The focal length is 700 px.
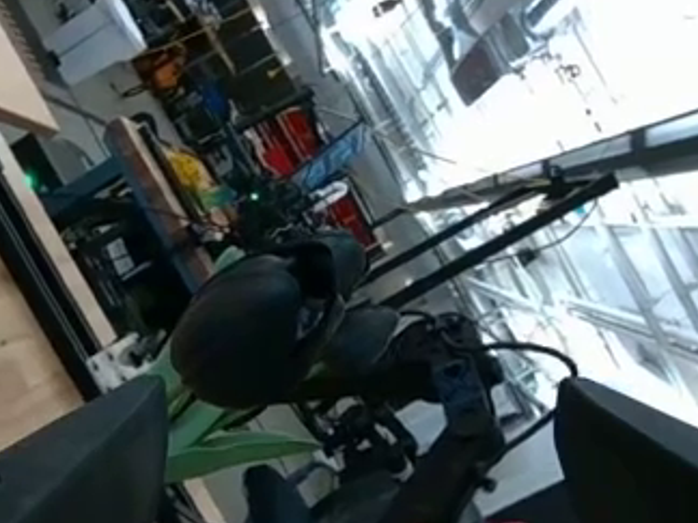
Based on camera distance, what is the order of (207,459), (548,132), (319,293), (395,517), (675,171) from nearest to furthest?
1. (319,293)
2. (207,459)
3. (395,517)
4. (675,171)
5. (548,132)

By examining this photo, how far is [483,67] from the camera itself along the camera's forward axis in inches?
194.09

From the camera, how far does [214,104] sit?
5.411m

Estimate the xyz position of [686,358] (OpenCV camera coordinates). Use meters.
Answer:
(2.128, 0.619, 4.518)

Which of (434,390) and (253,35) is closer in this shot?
(434,390)

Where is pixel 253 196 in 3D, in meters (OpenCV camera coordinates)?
(-0.268, -0.177, 1.924)

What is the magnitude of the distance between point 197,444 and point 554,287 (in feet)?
17.966

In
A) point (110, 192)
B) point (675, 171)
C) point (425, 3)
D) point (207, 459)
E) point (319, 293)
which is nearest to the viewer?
point (319, 293)

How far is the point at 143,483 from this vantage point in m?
0.090

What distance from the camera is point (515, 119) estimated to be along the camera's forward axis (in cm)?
488.5

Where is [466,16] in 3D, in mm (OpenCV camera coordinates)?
(831, -1759, 5138)

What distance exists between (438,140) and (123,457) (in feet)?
18.175

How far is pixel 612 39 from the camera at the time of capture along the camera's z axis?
3749 millimetres

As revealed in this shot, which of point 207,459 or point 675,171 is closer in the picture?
point 207,459

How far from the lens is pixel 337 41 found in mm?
5421

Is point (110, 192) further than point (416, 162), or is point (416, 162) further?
point (416, 162)

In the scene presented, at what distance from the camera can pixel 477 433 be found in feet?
1.882

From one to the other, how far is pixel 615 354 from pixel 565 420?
5.629 m

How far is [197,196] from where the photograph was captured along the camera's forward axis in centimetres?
190.7

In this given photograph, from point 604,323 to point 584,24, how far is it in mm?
2318

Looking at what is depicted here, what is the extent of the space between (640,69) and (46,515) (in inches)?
157.65

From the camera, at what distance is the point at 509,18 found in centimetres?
442.6

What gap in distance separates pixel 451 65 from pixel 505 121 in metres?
0.665
